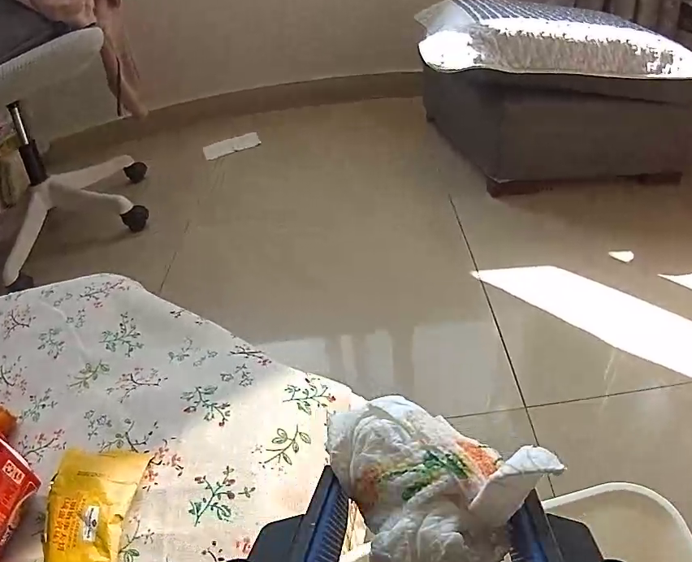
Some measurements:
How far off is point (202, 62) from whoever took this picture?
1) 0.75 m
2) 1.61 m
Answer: 2)
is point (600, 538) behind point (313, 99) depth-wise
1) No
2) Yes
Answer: 1)
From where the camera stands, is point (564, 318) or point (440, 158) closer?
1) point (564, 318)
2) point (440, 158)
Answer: 1)
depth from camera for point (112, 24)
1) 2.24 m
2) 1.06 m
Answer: 2)
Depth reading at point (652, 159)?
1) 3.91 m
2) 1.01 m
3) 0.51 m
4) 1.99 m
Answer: 2)
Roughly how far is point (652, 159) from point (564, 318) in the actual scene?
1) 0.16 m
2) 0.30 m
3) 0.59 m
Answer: 3)
